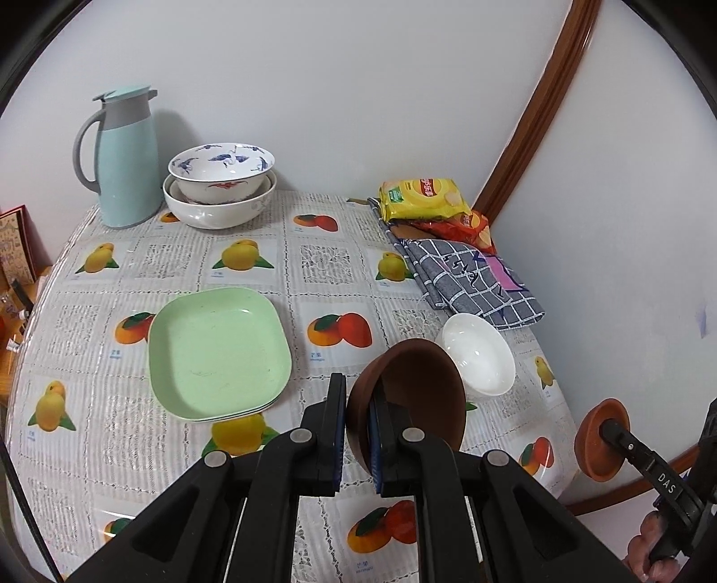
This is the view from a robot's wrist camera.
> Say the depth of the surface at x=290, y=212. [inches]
18.9 inches
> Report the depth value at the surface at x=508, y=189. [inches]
24.5 inches
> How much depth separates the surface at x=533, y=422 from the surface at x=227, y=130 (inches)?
2.6 inches
